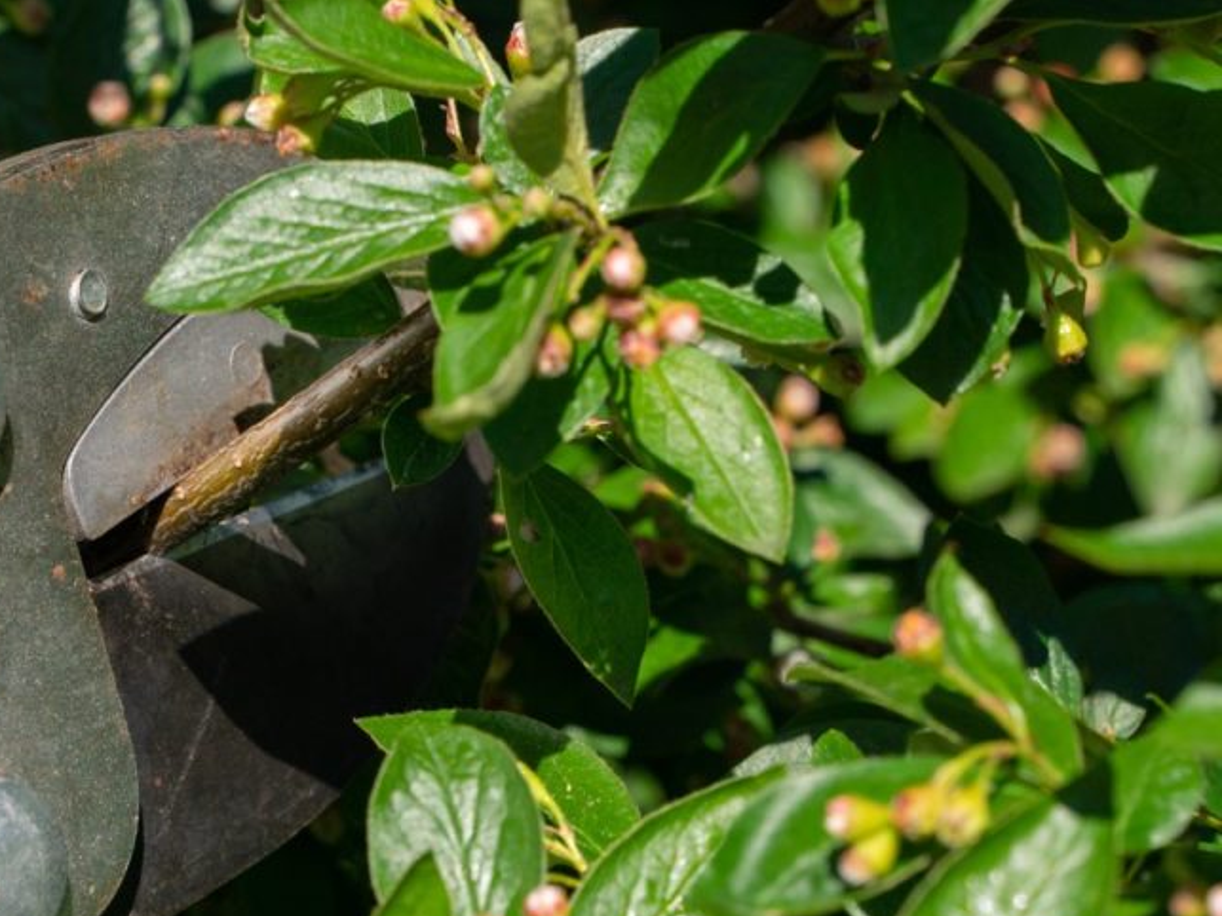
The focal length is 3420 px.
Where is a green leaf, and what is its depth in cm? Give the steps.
Position in the image: (308, 232)
Edge pixels: (149, 291), (468, 185)
Apparent span = √((468 − 149)² + (291 − 185)²) = 336 px
Actual span ≈ 2.6 cm
Depth = focal length × actual span ÷ apparent span = 3420 × 2.6 ÷ 336 = 26.5 cm
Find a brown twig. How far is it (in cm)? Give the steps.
Position in the image: (297, 430)
Edge pixels: (149, 540), (436, 324)
Apparent span = √((436 − 149)² + (540 − 324)²) = 359 px
Actual span ≈ 3.1 cm
Depth = focal length × actual span ÷ apparent span = 3420 × 3.1 ÷ 359 = 29.5 cm
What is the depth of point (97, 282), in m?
0.29
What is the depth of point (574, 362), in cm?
26.3
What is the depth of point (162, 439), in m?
0.30
